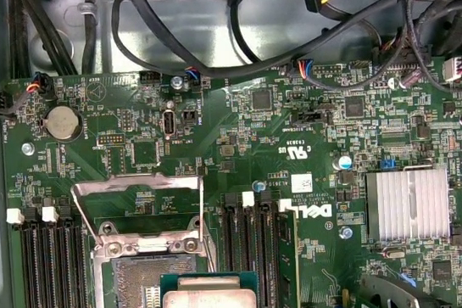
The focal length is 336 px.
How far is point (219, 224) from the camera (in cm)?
20.7
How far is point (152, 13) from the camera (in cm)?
14.6
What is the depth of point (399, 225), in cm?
19.9
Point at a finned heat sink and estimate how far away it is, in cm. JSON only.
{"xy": [407, 206], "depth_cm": 19.9}
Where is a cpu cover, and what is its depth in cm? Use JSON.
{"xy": [147, 245], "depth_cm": 20.1}
